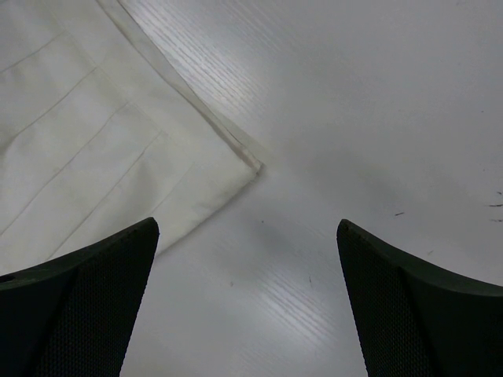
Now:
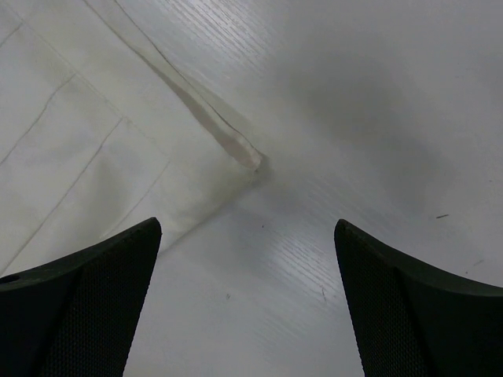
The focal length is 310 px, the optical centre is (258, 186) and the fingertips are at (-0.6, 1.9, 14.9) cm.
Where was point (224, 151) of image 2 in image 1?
[235, 156]
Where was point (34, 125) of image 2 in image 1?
[95, 136]
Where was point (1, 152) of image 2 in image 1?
[68, 156]
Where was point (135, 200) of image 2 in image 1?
[165, 194]
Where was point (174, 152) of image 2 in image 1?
[198, 157]
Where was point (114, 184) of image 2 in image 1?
[150, 181]
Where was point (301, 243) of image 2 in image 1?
[293, 237]
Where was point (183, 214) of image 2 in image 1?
[201, 205]
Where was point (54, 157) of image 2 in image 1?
[107, 160]
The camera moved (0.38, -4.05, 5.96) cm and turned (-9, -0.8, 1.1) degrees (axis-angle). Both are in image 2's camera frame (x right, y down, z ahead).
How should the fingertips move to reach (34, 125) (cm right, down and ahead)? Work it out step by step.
Same point in image 1: (95, 136)
Lens distortion: small
Without the rotation = (95, 136) rotated by (9, 0.8, -1.1) degrees = (93, 88)
Parallax in x = 93 - 34 = 59 px
Pixels from centre = 93 - 258 = -165 px
Depth = (focal length × move right - pixels from centre × move ahead) / parallax = (310 × 0.38 - (-165) × 5.96) / 59 = (117.8 - (-983.4)) / 59 = 1101.2 / 59 = 18.7 cm
Right of the camera ≈ -13.7 cm
Down from the camera ≈ -3.7 cm
From the fingertips = (right, down, depth) - fingertips = (-13.7, -3.7, 18.7) - (-0.6, 1.9, 14.9) = (-13.1, -5.6, 3.8) cm
If I closed now, would that point be between the fingertips? no
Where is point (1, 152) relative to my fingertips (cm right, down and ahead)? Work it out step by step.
Same point in image 1: (68, 156)
Lens distortion: small
Without the rotation = (68, 156) rotated by (9, 0.8, -1.1) degrees = (68, 110)
Parallax in x = 68 - 1 = 67 px
Pixels from centre = 68 - 258 = -190 px
Depth = (focal length × move right - pixels from centre × move ahead) / parallax = (310 × 0.38 - (-190) × 5.96) / 67 = (117.8 - (-1132.4)) / 67 = 1250.2 / 67 = 18.7 cm
Right of the camera ≈ -15.8 cm
Down from the camera ≈ -2.1 cm
From the fingertips = (right, down, depth) - fingertips = (-15.8, -2.1, 18.7) - (-0.6, 1.9, 14.9) = (-15.2, -4.0, 3.8) cm
If I closed now, would that point be between the fingertips? no
